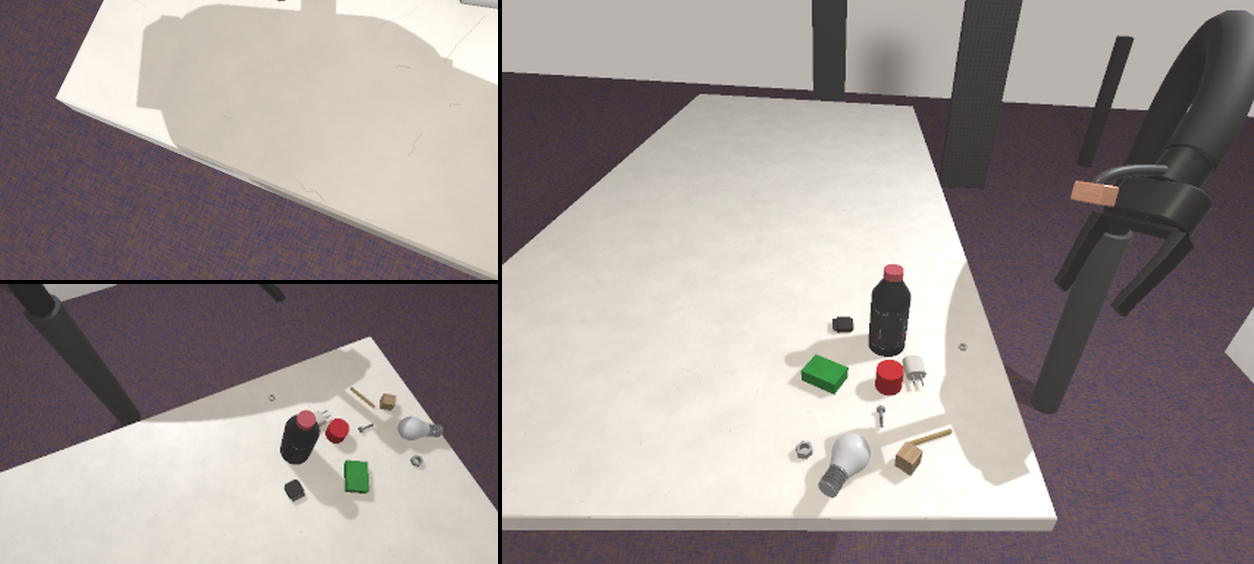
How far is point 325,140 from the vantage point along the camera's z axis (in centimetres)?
30.7

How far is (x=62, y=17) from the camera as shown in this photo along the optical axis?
43.75 inches

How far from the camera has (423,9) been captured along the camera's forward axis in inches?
12.49

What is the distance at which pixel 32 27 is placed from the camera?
112.0 cm

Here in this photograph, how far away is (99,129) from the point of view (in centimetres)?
102.6

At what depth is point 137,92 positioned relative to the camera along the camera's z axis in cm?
33.8

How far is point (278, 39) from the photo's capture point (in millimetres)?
329

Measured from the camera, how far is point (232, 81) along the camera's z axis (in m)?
0.328

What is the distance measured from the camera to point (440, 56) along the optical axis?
30.8 cm
